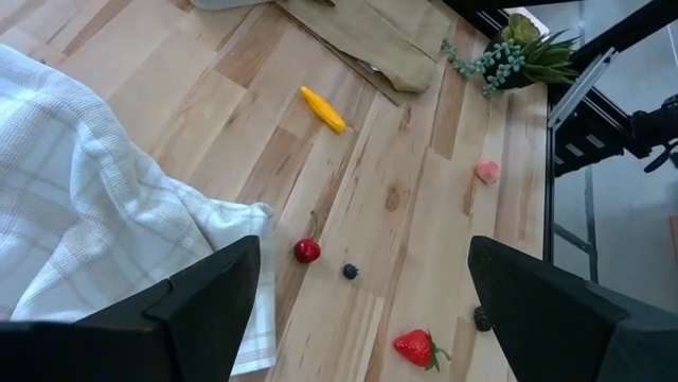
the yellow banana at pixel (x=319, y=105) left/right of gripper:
Left.
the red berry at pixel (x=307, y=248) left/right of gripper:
Left.
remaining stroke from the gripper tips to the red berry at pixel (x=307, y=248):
17.8 centimeters.
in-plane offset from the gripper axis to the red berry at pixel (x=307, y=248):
4.1 centimeters to the left, 9.7 centimeters down.
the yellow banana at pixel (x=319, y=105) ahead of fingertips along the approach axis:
29.2 centimeters.
